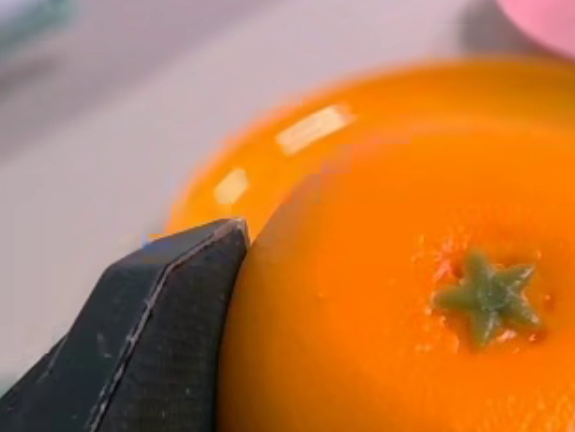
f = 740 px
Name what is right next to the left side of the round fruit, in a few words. a black gripper finger
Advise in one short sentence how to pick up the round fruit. Grip it gently around its sides at the widest part and lift straight up.
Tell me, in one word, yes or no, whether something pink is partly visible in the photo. Yes
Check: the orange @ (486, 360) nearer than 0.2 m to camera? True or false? True
